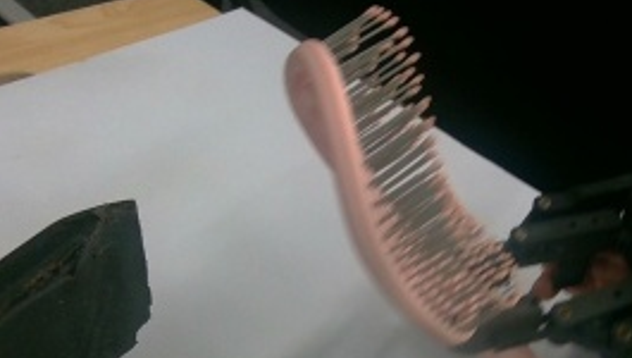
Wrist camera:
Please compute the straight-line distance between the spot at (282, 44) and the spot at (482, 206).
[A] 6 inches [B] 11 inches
[B]
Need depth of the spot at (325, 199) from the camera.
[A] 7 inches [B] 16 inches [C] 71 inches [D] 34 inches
[B]
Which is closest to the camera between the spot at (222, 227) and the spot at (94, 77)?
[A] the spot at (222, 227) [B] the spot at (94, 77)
[A]
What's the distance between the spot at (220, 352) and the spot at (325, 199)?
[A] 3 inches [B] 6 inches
[B]
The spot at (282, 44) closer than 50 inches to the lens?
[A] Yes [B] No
[A]
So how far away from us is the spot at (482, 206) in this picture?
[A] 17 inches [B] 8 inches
[A]
